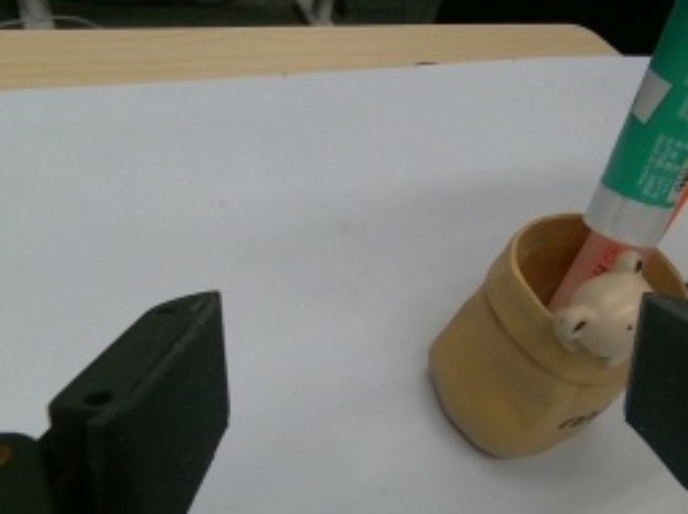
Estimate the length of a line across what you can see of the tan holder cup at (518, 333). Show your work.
Real span ≈ 7.9 cm
Edges: (497, 258), (550, 446)
Span in the image = √((550 - 497)² + (446 - 258)²) = 195 px
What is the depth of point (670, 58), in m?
0.165
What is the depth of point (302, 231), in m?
0.304
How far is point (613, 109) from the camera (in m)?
0.475
